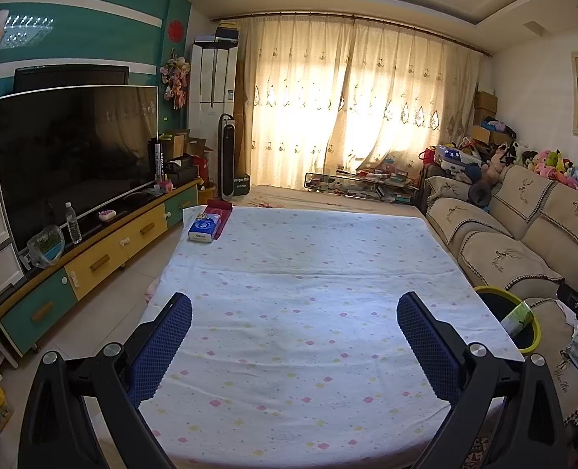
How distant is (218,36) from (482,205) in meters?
3.10

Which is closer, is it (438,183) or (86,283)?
(86,283)

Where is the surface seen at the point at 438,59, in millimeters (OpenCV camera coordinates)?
(1746, -2021, 2048)

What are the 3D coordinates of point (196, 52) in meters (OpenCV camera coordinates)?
(-0.953, -1.860, 1.992)

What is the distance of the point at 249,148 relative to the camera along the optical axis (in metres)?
2.90

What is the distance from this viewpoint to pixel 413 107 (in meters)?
2.41

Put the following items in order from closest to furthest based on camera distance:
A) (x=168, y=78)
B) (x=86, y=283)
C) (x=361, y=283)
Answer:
1. (x=361, y=283)
2. (x=86, y=283)
3. (x=168, y=78)

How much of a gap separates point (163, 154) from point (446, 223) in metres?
2.38

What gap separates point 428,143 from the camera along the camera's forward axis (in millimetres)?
2553

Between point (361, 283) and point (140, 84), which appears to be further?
point (140, 84)

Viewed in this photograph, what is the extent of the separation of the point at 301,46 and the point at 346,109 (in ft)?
3.06

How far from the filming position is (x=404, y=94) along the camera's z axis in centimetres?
236.6

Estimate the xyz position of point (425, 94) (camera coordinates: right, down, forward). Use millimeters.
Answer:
(1575, -1604, 2307)

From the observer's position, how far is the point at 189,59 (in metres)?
2.06

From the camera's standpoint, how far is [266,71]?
252.8cm

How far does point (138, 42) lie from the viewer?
1.45m

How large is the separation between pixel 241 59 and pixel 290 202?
187.6 centimetres

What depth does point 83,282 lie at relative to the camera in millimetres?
1069

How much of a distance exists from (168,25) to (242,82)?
1.17 metres

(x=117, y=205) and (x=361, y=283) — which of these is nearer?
(x=361, y=283)

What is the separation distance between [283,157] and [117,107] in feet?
6.49

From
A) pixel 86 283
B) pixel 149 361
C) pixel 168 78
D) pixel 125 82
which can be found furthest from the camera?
pixel 168 78

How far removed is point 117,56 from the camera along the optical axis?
4.302ft
